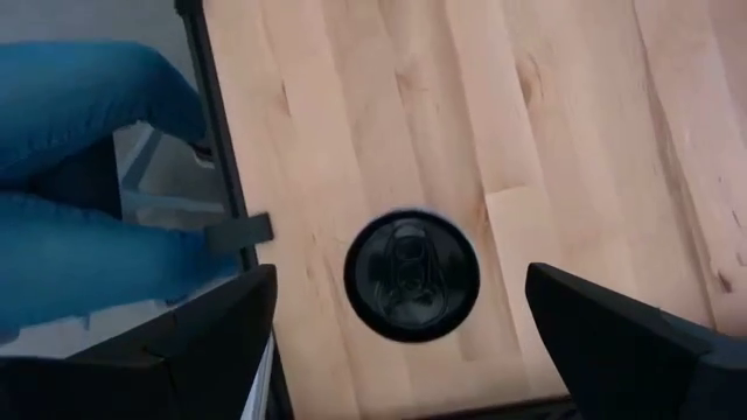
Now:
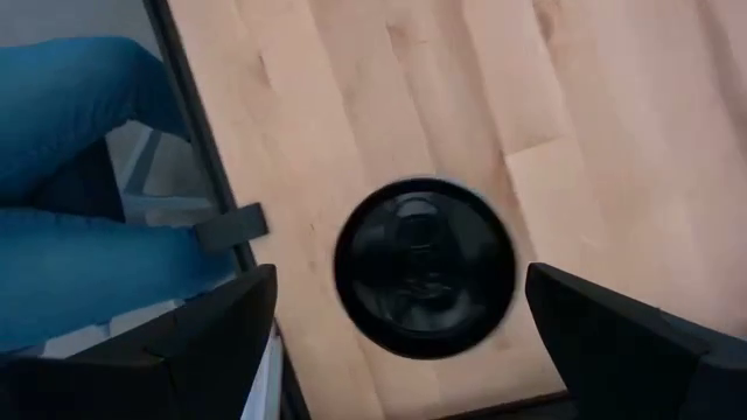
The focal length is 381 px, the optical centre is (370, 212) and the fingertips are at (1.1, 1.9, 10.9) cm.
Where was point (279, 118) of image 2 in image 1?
[294, 142]
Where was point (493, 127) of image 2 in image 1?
[476, 169]
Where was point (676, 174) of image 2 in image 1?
[622, 224]
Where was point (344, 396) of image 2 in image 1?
[325, 393]
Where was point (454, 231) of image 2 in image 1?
[436, 250]
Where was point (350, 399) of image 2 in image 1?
[331, 398]
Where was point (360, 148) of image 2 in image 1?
[362, 176]
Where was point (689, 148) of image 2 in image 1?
[634, 205]
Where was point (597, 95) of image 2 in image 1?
[564, 153]
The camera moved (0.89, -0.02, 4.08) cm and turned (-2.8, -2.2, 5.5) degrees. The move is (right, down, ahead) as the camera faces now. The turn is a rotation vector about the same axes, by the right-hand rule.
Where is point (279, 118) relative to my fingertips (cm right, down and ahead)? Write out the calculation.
Same point in image 1: (294, 142)
Lens distortion: small
Corrected for the turn = (294, 142) rotated by (2.8, 2.2, -5.5) degrees = (301, 130)
Shift in x = 301 - 279 = 22 px
Pixels from centre = 301 - 370 = -69 px
Depth = (focal length * move right - pixels from centre * move ahead) / shift = (381 * 0.89 - (-69) * 4.08) / 22 = (339.09 - (-281.52)) / 22 = 620.61 / 22 = 28.2 cm
Right of the camera = (x - centre x) * depth / focal length = (279 - 370) * 28.2 / 381 = -6.7 cm
Down from the camera = (y - centre y) * depth / focal length = (118 - 212) * 28.2 / 381 = -7.0 cm
Offset = (right, down, depth) - fingertips = (-6.7, -7.0, 28.2) - (1.1, 1.9, 10.9) = (-7.8, -8.9, 17.3) cm
Between the fingers? no
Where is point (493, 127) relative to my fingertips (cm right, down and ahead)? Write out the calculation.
Same point in image 1: (476, 169)
Lens distortion: small
Corrected for the turn = (476, 169) rotated by (2.8, 2.2, -5.5) degrees = (487, 139)
Shift in y = 139 - 127 = 12 px
Pixels from centre = 139 - 212 = -73 px
Depth = (focal length * move down - pixels from centre * move ahead) / shift = (381 * (-0.02) - (-73) * 4.08) / 12 = (-7.62 - (-297.84)) / 12 = 290.22 / 12 = 24.2 cm
Right of the camera = (x - centre x) * depth / focal length = (493 - 370) * 24.2 / 381 = 7.8 cm
Down from the camera = (y - centre y) * depth / focal length = (127 - 212) * 24.2 / 381 = -5.4 cm
Offset = (right, down, depth) - fingertips = (7.8, -5.4, 24.2) - (1.1, 1.9, 10.9) = (6.7, -7.3, 13.3) cm
Between the fingers? no
